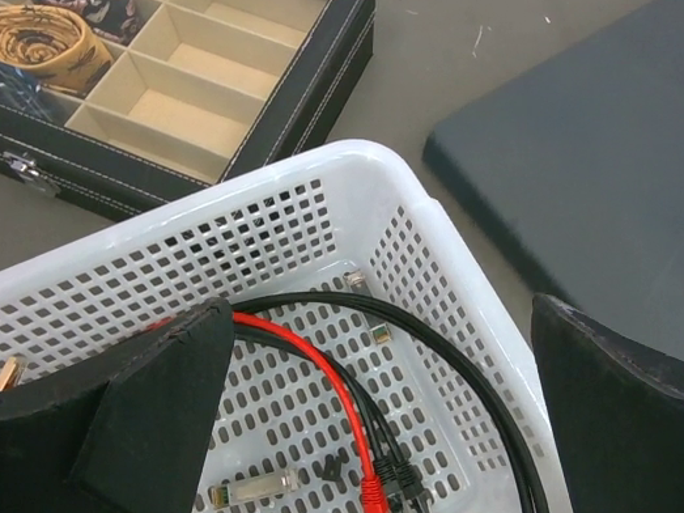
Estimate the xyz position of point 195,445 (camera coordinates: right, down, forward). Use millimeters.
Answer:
(-35, 45, 125)

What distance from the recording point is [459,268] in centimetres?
27.3

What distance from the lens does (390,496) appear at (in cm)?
32.1

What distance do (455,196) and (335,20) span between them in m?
0.166

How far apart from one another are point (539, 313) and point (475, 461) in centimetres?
22.0

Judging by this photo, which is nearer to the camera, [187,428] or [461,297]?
[187,428]

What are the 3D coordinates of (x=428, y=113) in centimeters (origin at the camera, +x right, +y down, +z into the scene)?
(7.7, -12.8, 44.9)

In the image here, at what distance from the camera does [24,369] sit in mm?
316

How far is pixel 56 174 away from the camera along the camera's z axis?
0.366 m

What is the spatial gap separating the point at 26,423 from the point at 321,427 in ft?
0.970

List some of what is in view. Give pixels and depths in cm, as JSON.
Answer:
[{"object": "white basket", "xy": [403, 190], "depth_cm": 29.3}, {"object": "red plug", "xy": [373, 499], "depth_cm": 31.0}]

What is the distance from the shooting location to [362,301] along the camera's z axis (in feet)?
1.122

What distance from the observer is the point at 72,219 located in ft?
1.361

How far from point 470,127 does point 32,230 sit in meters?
0.354

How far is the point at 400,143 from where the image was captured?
437 mm

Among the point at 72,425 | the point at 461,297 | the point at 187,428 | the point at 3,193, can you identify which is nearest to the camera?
the point at 72,425

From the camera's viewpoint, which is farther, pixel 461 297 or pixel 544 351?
pixel 461 297

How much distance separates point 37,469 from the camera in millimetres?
71
